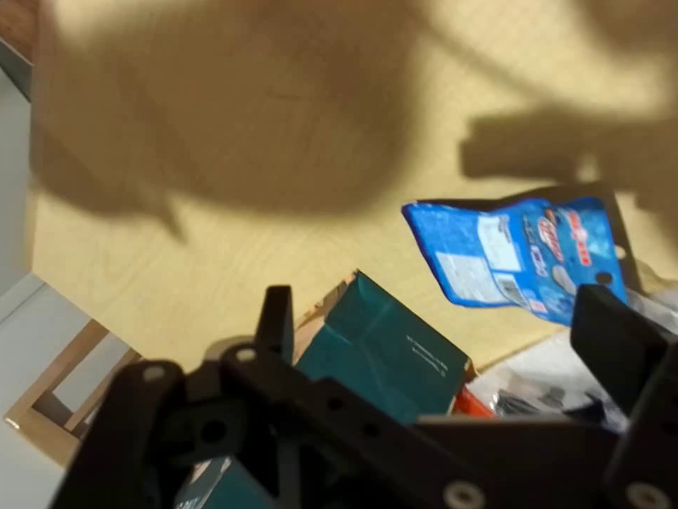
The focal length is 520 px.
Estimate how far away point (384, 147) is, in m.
0.30
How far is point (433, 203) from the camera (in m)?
0.31
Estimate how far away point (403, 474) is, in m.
0.07
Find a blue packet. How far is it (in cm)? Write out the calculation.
Position in the image: (514, 255)
Edges: (428, 265), (617, 260)
Apparent size = √((617 − 428)² + (265 − 260)²) = 189 px
Physical size ≈ 11.2 cm
Distance from the camera = focal length × physical size / apparent size = 520 × 11.2 / 189 = 30.8 cm
